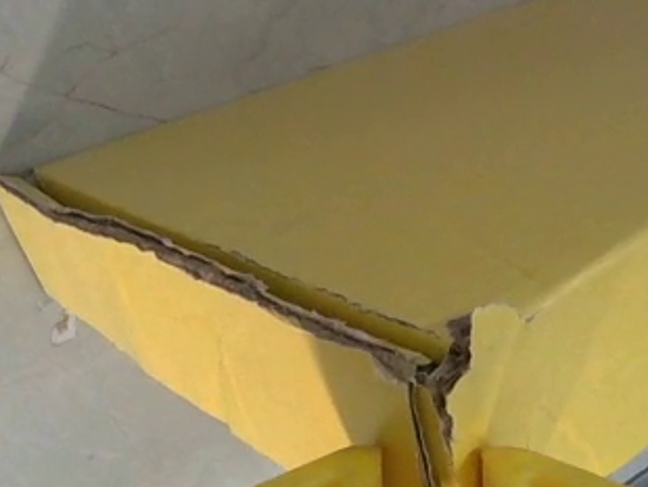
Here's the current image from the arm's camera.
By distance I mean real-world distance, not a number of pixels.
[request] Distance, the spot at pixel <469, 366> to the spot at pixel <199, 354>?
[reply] 2.1 inches.
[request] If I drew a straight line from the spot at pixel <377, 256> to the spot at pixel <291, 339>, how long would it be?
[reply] 0.6 inches.
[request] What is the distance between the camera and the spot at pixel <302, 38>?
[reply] 8.6 inches.
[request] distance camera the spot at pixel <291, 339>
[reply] 4.0 inches.
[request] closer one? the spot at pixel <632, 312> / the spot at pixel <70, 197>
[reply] The spot at pixel <632, 312>.
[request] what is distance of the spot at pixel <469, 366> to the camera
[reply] 3.3 inches.
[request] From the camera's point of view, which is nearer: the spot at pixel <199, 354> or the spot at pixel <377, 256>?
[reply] The spot at pixel <377, 256>.
